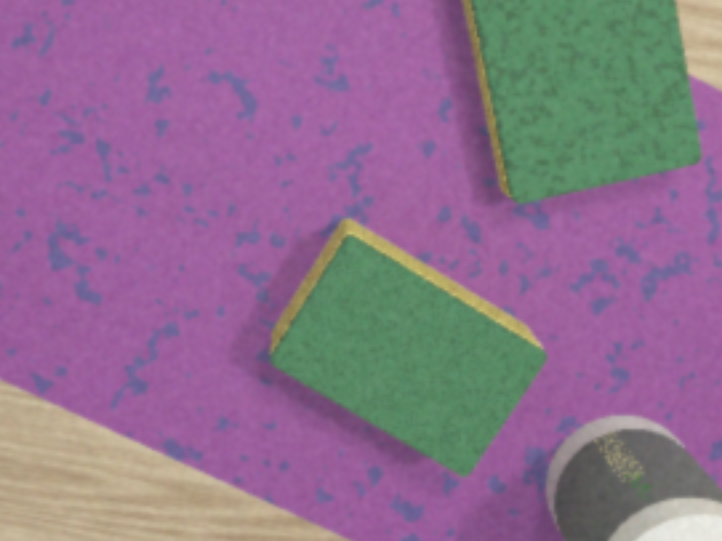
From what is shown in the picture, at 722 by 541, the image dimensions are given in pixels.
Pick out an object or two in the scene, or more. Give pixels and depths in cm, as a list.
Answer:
- sponge [406,347]: 41.5 cm

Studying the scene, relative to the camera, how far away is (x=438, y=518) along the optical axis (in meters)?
0.475

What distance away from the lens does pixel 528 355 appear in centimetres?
41.9

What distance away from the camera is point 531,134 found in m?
0.412

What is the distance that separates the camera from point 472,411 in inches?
16.64

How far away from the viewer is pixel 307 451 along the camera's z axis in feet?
1.524

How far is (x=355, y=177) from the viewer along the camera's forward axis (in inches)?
17.26

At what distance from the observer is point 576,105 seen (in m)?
0.410
